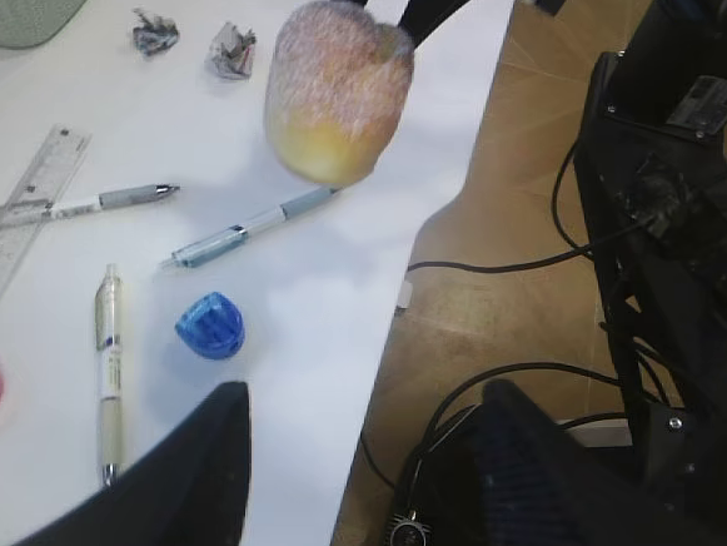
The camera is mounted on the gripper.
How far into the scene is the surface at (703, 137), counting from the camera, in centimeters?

The camera is 49.4cm from the surface at (703, 137).

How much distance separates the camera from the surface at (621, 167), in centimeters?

Its depth is about 48.4cm.

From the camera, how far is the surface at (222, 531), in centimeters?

About 9.9cm.

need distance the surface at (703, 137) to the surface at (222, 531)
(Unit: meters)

roughly 0.513m

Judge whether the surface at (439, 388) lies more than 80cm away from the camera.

yes

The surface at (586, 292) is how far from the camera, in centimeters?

Estimated at 127.4cm.

